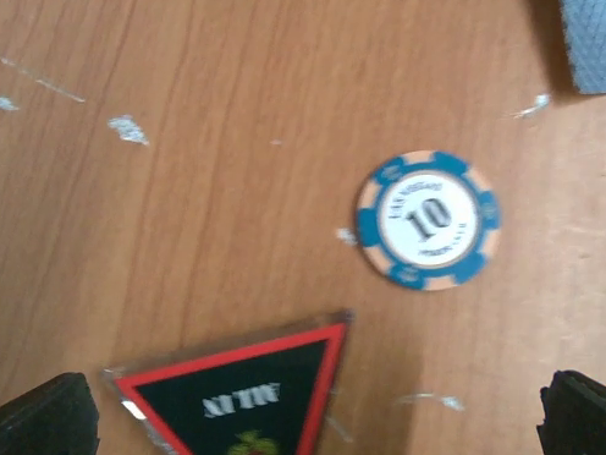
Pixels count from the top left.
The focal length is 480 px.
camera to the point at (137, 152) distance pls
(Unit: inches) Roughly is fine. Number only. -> 6
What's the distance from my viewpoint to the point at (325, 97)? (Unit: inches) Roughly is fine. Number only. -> 6
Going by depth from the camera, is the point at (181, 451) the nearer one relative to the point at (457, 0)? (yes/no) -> yes
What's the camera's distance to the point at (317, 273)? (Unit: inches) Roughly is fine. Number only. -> 5
